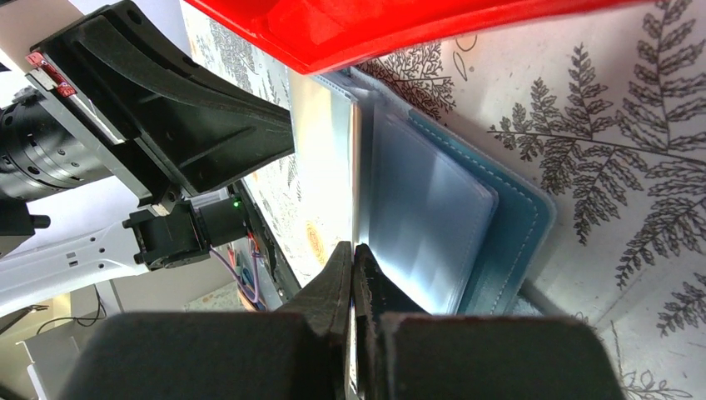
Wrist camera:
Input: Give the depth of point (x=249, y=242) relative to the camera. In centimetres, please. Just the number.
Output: 59.4
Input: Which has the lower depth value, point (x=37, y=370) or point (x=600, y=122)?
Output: point (x=600, y=122)
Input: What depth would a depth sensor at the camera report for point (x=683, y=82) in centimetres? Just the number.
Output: 6.7
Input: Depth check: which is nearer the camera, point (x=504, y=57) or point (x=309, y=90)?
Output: point (x=504, y=57)
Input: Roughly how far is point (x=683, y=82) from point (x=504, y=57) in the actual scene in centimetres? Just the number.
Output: 4.0
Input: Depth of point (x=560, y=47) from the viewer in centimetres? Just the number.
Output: 8.3
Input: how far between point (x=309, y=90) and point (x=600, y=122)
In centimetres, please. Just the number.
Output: 12.0
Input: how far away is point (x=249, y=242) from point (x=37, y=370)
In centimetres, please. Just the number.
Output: 40.0
